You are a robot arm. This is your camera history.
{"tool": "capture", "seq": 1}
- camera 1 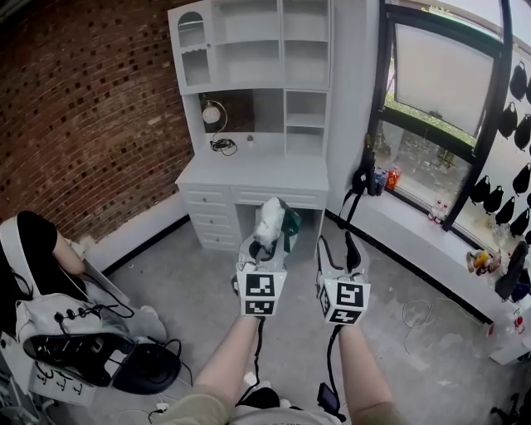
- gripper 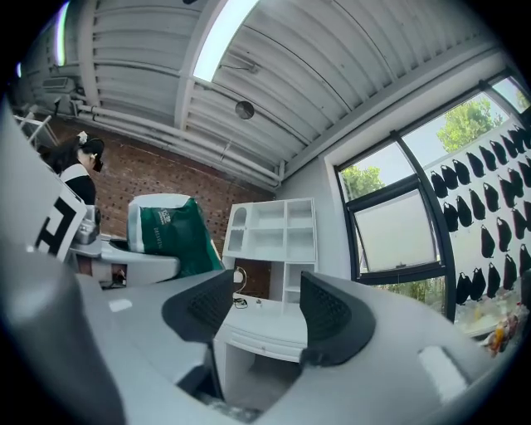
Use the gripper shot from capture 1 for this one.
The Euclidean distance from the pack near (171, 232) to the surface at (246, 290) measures 175 centimeters.
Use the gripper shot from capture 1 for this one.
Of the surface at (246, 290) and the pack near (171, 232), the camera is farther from the surface at (246, 290).
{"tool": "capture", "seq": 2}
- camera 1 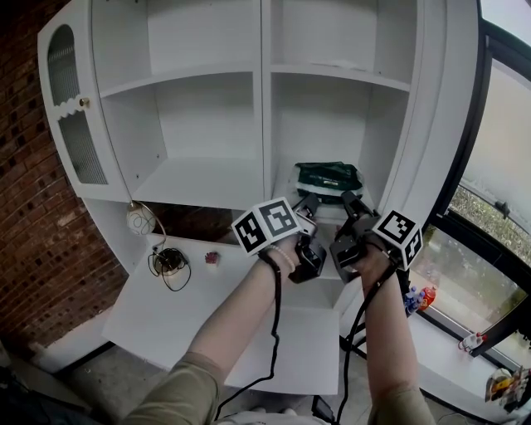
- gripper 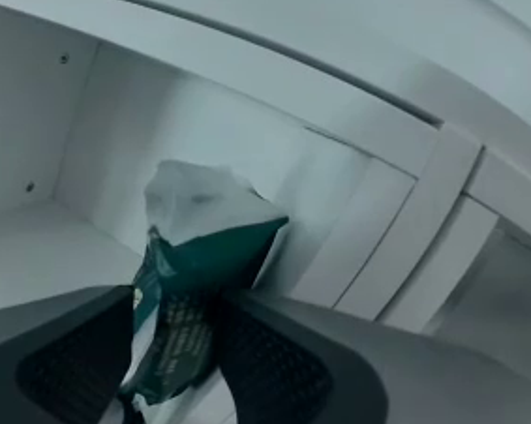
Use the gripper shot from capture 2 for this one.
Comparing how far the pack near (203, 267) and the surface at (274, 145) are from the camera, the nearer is the pack near (203, 267).
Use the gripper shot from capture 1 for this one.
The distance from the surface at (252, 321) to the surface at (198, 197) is 155 centimeters.
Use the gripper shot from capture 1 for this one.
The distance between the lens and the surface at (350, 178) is 149 centimeters.
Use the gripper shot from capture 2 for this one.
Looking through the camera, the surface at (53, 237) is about 29 centimeters away.
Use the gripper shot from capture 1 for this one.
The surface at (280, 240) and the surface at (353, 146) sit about 148 centimeters from each other.
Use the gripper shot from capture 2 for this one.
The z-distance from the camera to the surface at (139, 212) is 34 centimeters.
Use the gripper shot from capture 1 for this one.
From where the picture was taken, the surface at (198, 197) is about 157 centimeters away.
